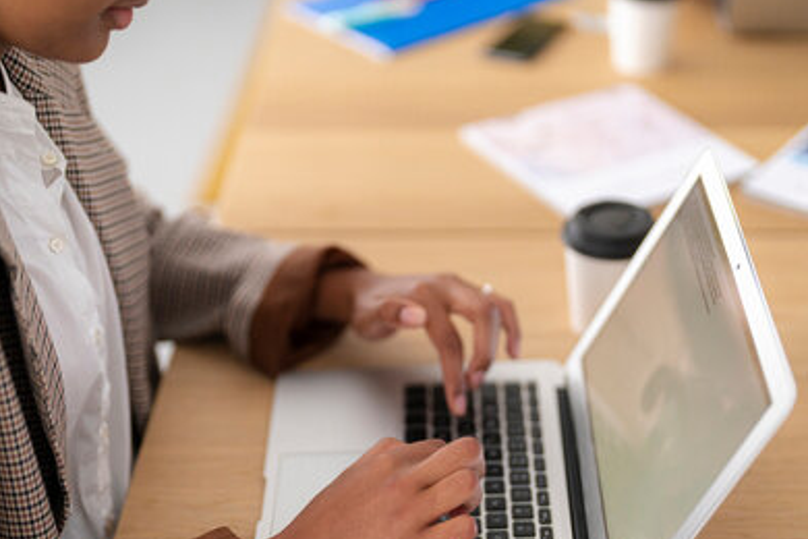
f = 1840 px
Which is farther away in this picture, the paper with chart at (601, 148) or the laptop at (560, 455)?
That's the paper with chart.
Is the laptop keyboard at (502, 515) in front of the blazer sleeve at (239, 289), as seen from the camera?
Yes
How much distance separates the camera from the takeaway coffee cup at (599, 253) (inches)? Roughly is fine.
Maybe 64 inches.
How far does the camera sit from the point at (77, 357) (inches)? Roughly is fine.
Looks like 59 inches.
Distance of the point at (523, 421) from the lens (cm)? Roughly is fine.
155 centimeters, roughly.
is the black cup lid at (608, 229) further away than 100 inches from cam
No
